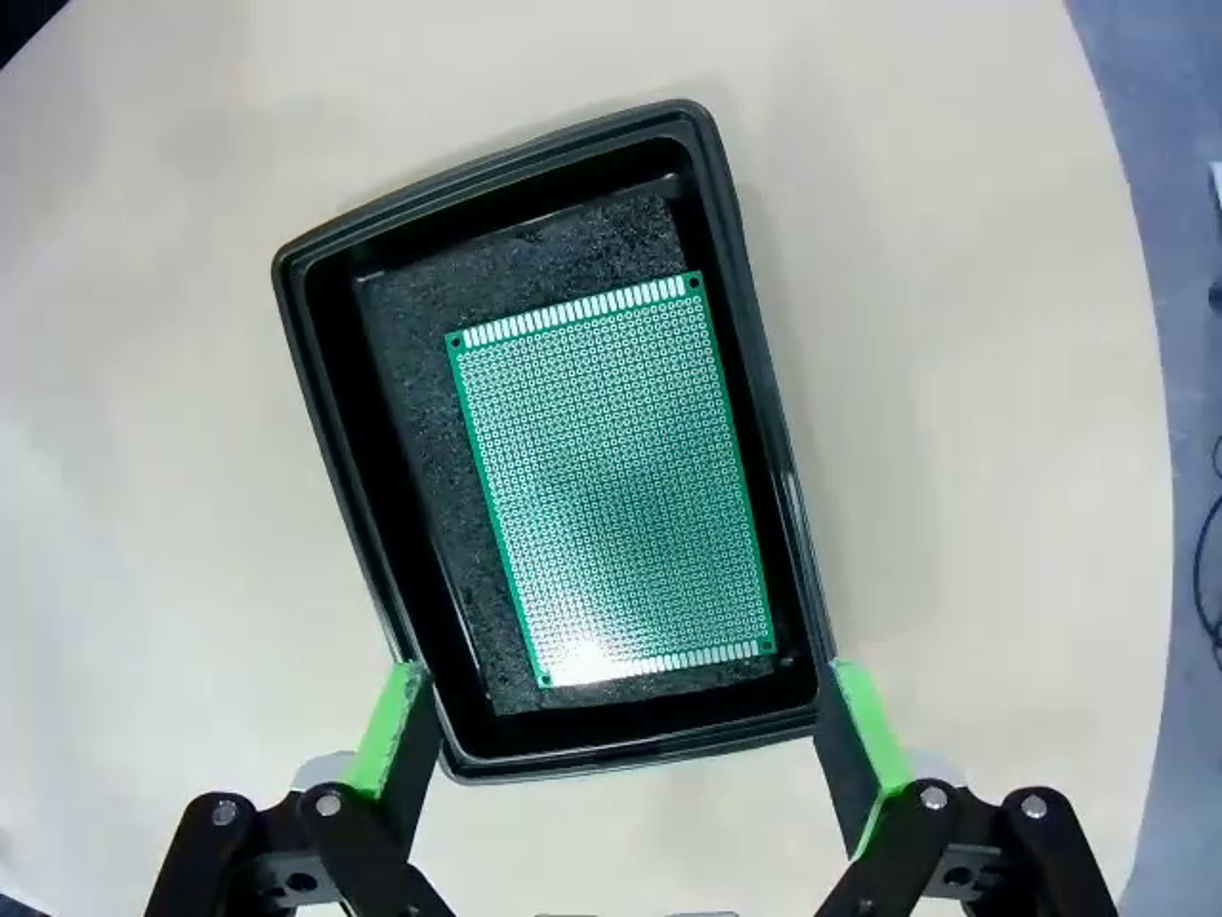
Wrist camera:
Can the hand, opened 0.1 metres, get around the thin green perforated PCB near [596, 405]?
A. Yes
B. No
A.
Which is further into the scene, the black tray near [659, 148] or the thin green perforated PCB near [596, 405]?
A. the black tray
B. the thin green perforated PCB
B.
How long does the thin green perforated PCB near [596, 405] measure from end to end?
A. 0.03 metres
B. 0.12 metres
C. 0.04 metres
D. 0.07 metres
B.
